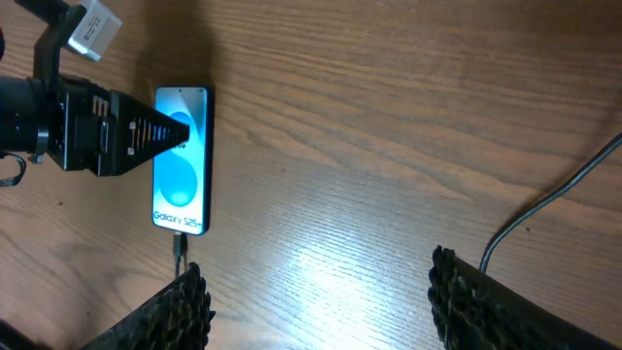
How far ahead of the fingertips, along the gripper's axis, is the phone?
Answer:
23.8 cm
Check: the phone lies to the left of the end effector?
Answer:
Yep
